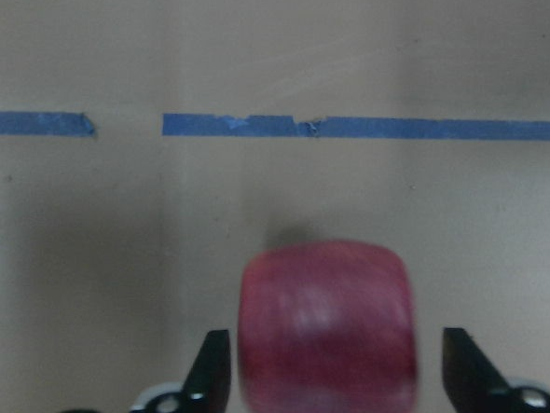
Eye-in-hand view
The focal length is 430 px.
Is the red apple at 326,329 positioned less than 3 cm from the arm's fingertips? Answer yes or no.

yes

